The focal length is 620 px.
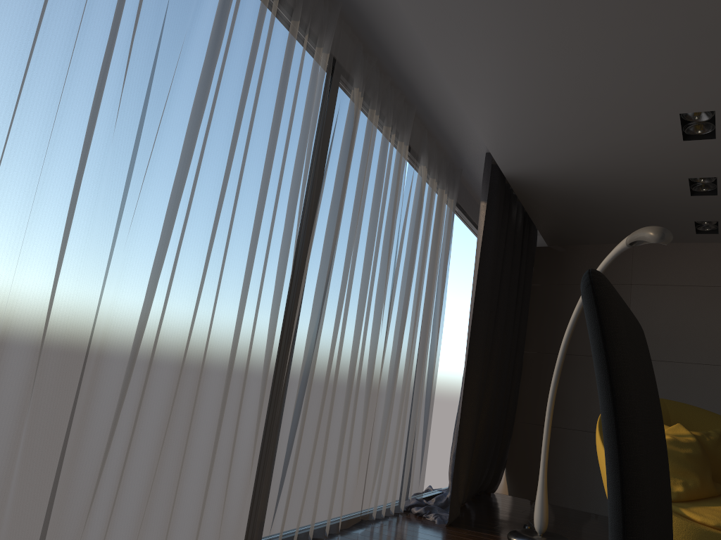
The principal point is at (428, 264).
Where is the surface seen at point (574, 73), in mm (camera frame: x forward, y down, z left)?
(3166, -974, -745)

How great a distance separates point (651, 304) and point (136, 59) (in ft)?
16.0

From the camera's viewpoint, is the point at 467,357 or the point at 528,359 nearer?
the point at 467,357

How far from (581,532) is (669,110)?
3.00m

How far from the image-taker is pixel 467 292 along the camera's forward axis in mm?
5869

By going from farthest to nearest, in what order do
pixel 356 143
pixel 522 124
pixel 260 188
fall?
pixel 522 124 → pixel 356 143 → pixel 260 188

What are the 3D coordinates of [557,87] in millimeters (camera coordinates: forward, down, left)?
(3320, -946, -691)

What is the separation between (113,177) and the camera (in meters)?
1.96

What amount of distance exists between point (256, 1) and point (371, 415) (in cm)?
241

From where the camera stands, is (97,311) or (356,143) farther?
(356,143)

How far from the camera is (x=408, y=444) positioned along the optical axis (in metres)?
4.38

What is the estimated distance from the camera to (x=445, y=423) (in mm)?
5411

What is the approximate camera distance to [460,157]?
491 cm

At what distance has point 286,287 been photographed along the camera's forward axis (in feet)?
9.41

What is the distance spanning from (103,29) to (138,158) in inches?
15.7

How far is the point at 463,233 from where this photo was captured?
5.69m

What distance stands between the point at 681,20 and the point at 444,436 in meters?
3.87

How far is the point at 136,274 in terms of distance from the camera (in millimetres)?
2053

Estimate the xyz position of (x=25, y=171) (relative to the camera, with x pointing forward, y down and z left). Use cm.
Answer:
(168, -25, 109)

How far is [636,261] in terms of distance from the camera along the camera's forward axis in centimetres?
586

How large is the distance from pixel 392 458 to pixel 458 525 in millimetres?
643

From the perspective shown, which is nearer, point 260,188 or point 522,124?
point 260,188

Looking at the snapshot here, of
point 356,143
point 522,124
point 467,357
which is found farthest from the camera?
point 467,357
